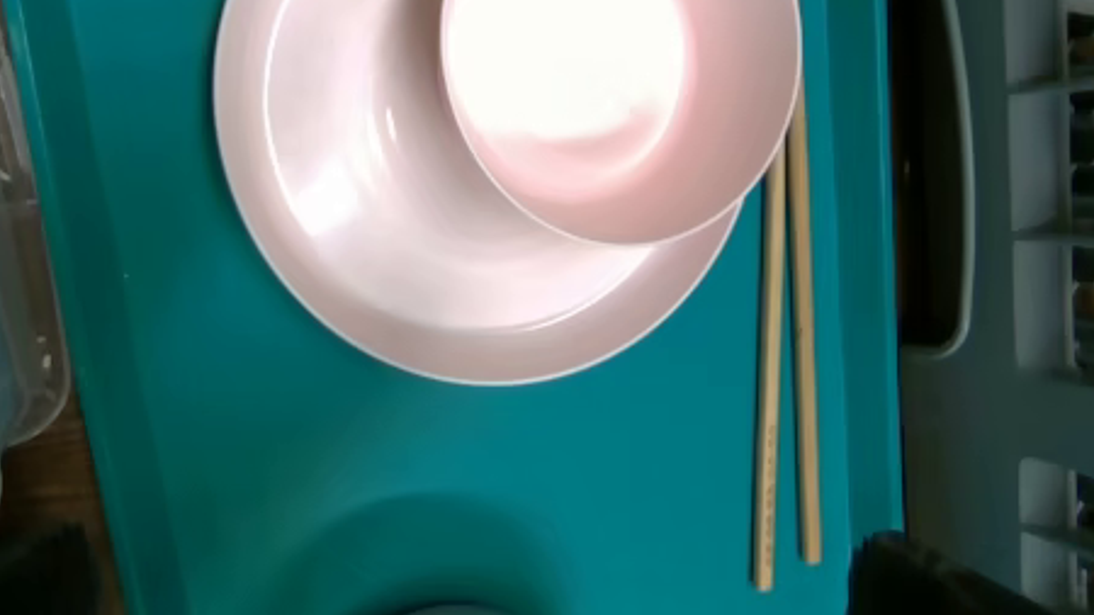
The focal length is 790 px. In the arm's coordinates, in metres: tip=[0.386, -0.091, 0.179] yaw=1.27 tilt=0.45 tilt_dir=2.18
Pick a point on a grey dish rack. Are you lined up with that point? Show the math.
Grey dish rack: at (1070, 113)
Going straight down, the gripper lands at: (327, 334)
Gap right in the image ≈ 0.244 m
Gap up in the image ≈ 0.074 m
Image right, in the arm's axes = (cos(yaw), sin(yaw)) = (cos(1.27), sin(1.27)) = (0.296, 0.955)
Image up, in the arm's axes = (-sin(yaw), cos(yaw)) = (-0.955, 0.296)
Move = gap right · image right + gap up · image up = 0.244 · (0.296, 0.955) + 0.074 · (-0.955, 0.296) = (0.002, 0.255) m
Goal = tip + move = (0.386, -0.091) + (0.002, 0.255) = (0.388, 0.164) m
Length of the move = √(0.002² + 0.255²) = 0.255 m
Lined up (within 0.02 m)? 0.255 ≥ 0.02, so no
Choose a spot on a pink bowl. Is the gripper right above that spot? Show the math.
Pink bowl: at (623, 64)
Going straight down, the gripper lands at: (327, 334)
Gap right in the image ≈ 0.107 m
Gap up in the image ≈ 0.092 m
Image right, in the arm's axes = (cos(yaw), sin(yaw)) = (cos(1.27), sin(1.27)) = (0.296, 0.955)
Image up, in the arm's axes = (-sin(yaw), cos(yaw)) = (-0.955, 0.296)
Move = gap right · image right + gap up · image up = 0.107 · (0.296, 0.955) + 0.092 · (-0.955, 0.296) = (-0.056, 0.129) m
Goal = tip + move = (0.386, -0.091) + (-0.056, 0.129) = (0.330, 0.038) m
Length of the move = √((-0.056)² + 0.129²) = 0.141 m
Lined up (within 0.02 m)? 0.141 ≥ 0.02, so no
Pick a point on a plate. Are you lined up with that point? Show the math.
Plate: at (487, 302)
Going straight down, the gripper lands at: (327, 334)
Gap right in the image ≈ 0.056 m
Gap up in the image ≈ 0.007 m
Image right, in the arm's axes = (cos(yaw), sin(yaw)) = (cos(1.27), sin(1.27)) = (0.296, 0.955)
Image up, in the arm's axes = (-sin(yaw), cos(yaw)) = (-0.955, 0.296)
Move = gap right · image right + gap up · image up = 0.056 · (0.296, 0.955) + 0.007 · (-0.955, 0.296) = (0.010, 0.056) m
Goal = tip + move = (0.386, -0.091) + (0.010, 0.056) = (0.396, -0.035) m
Length of the move = √(0.010² + 0.056²) = 0.057 m
Lined up (within 0.02 m)? 0.057 ≥ 0.02, so no
